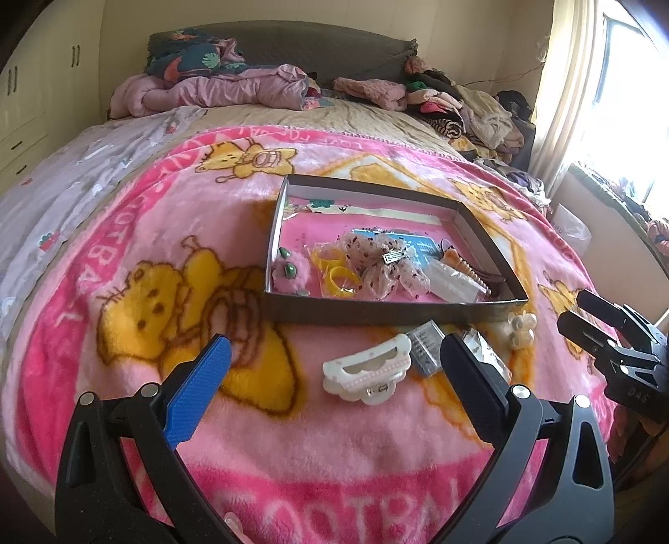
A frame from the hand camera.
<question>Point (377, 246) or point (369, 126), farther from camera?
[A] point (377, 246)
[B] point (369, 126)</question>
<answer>B</answer>
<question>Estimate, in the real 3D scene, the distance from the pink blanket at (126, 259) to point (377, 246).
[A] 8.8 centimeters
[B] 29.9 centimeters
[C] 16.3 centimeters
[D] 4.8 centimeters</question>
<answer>B</answer>
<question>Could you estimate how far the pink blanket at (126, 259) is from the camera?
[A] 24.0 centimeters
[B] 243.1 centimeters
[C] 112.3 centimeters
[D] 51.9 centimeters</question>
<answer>A</answer>
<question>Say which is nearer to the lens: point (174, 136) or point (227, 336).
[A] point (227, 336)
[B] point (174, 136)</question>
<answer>A</answer>
